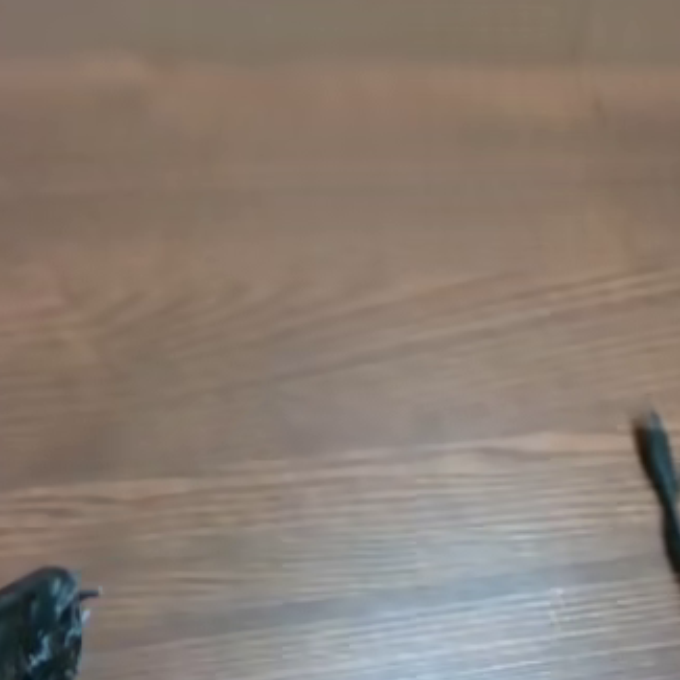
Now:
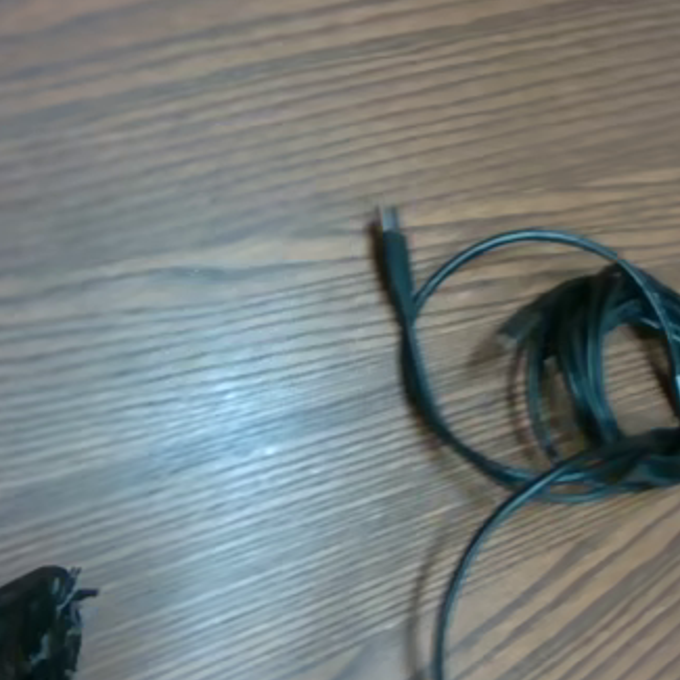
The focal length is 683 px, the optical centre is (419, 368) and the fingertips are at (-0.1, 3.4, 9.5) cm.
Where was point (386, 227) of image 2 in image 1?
[651, 427]
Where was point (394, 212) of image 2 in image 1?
[656, 417]
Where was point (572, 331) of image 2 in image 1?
out of view
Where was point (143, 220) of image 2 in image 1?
[470, 415]
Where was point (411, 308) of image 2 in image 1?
[673, 492]
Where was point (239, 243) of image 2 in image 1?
[535, 435]
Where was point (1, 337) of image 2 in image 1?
[372, 485]
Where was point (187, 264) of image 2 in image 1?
[499, 446]
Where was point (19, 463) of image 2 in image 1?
[376, 571]
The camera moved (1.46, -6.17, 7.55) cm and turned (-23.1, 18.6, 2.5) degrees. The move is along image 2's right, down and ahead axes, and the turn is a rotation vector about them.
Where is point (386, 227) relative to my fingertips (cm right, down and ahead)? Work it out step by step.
Match in image 1: (651, 427)
Lens distortion: small
With the camera's turn undone = (651, 427) rotated by (23.1, -18.6, -2.5) degrees = (420, 141)
Disparity in y = 141 - 227 = -86 px
Pixels from centre = 141 - 368 = -227 px
Depth = (focal length * move down - pixels from centre * move ahead) / disparity = (683 * (-6.17) - (-227) * 7.55) / (-86) = (-4214.11 - (-1713.85)) / (-86) = -2500.26 / (-86) = 29.1 cm
Right of the camera = (x - centre x) * depth / focal length = (386 - 419) * 29.1 / 683 = -1.4 cm
Down from the camera = (y - centre y) * depth / focal length = (227 - 368) * 29.1 / 683 = -6.0 cm
Offset = (right, down, depth) - fingertips = (-1.4, -6.0, 29.1) - (-0.1, 3.4, 9.5) = (-1.3, -9.4, 19.6) cm
Between the fingers? no
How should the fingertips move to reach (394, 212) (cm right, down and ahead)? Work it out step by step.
Match in image 1: (656, 417)
Lens distortion: small
With the camera's turn undone = (656, 417) rotated by (23.1, -18.6, -2.5) degrees = (425, 130)
Disparity in y = 130 - 212 = -82 px
Pixels from centre = 130 - 368 = -238 px
Depth = (focal length * move down - pixels from centre * move ahead) / disparity = (683 * (-6.17) - (-238) * 7.55) / (-82) = (-4214.11 - (-1796.9)) / (-82) = -2417.21 / (-82) = 29.5 cm
Right of the camera = (x - centre x) * depth / focal length = (394 - 419) * 29.5 / 683 = -1.1 cm
Down from the camera = (y - centre y) * depth / focal length = (212 - 368) * 29.5 / 683 = -6.7 cm
Offset = (right, down, depth) - fingertips = (-1.1, -6.7, 29.5) - (-0.1, 3.4, 9.5) = (-1.0, -10.1, 20.0) cm
Between the fingers? no
